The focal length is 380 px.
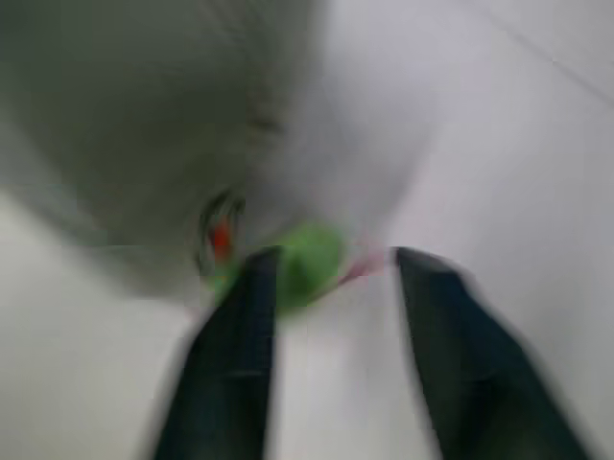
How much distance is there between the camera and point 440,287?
74 millimetres

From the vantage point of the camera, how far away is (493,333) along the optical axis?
0.219ft

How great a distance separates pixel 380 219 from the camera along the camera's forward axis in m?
0.189

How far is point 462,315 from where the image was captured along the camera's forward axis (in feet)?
0.224

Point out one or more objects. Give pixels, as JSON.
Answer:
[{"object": "green plush keychain", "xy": [305, 264]}]

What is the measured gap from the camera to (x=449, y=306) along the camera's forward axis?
0.231ft

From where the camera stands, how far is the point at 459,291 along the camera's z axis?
0.074 meters

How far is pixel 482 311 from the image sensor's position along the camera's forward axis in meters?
0.071
